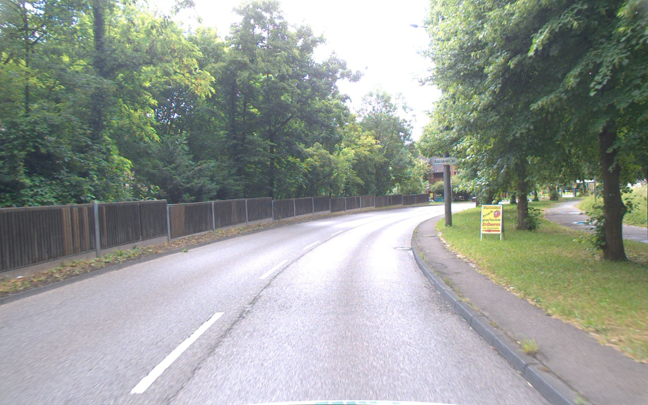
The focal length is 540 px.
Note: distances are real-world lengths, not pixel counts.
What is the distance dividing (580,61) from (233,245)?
38.0ft

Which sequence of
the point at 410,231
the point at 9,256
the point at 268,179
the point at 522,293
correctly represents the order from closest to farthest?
1. the point at 522,293
2. the point at 9,256
3. the point at 410,231
4. the point at 268,179

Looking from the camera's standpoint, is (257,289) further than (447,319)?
Yes

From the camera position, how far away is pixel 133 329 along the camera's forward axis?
251 inches

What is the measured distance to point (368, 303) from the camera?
26.6 ft

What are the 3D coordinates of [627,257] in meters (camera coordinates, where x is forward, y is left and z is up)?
(11.34, -6.21, -1.15)

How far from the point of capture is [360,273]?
11277 mm

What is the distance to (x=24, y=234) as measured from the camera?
9.36 m

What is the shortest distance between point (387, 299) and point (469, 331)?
216cm

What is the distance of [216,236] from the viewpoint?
19.0 metres

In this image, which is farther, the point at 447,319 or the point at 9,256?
the point at 9,256

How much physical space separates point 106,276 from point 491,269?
7.55 metres

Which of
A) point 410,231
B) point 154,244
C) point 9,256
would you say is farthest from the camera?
point 410,231

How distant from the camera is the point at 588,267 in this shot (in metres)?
9.81

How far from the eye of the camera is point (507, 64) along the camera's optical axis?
32.2 feet

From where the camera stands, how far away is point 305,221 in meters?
31.6

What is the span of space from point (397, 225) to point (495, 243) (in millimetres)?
15030

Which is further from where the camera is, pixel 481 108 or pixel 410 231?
pixel 410 231

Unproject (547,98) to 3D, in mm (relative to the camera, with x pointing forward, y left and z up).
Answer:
(8846, -3550, 1559)

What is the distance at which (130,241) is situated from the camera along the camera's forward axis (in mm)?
13424

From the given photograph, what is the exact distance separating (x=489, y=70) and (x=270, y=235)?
14232 mm

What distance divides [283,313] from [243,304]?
2.71 feet

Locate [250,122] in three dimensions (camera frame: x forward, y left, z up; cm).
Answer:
(2860, 411, 383)
